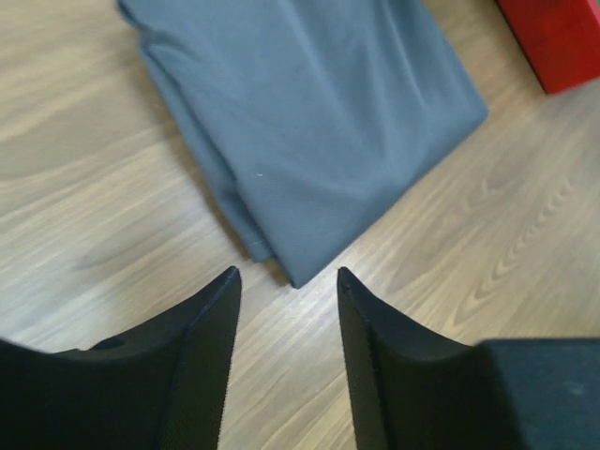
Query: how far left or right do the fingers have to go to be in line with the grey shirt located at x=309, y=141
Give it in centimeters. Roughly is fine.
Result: 1 centimeter right, roughly.
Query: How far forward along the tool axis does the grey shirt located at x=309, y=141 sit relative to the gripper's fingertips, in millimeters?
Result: 123 millimeters more.
